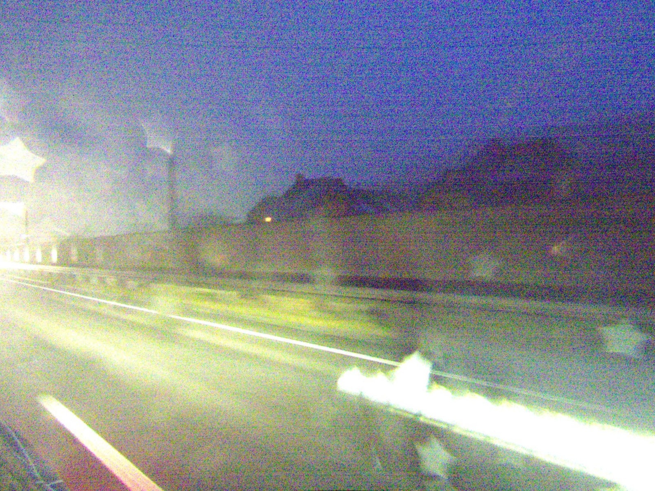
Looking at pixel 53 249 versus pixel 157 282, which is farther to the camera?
pixel 53 249

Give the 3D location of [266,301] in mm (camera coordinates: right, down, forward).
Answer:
(-1520, 1375, 10329)

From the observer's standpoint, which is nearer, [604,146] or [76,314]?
[604,146]

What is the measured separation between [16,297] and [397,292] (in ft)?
47.2

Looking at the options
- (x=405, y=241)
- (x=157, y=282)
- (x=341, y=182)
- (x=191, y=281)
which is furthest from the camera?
(x=341, y=182)

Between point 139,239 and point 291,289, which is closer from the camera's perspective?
point 291,289

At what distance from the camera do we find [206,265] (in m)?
12.8

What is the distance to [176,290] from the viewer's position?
13820 millimetres

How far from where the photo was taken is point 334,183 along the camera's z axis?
5717cm

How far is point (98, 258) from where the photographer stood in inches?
778

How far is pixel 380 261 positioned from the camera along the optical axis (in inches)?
319

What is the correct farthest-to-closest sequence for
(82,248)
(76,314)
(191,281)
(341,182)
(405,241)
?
(341,182), (82,248), (191,281), (76,314), (405,241)

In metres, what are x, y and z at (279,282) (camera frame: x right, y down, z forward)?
(-1.19, 0.90, 10.29)

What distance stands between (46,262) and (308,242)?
2456 cm

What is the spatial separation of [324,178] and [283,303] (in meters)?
49.1

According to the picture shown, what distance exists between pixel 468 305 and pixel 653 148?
302 cm

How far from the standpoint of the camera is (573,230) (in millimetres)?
5750

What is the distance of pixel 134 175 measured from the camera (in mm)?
3420

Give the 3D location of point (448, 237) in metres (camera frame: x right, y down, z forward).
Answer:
(2.13, -0.14, 7.07)

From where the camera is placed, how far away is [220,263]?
483 inches

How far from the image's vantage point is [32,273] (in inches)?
1109

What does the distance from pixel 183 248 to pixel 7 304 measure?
503 centimetres

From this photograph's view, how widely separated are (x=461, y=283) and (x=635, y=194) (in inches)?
109
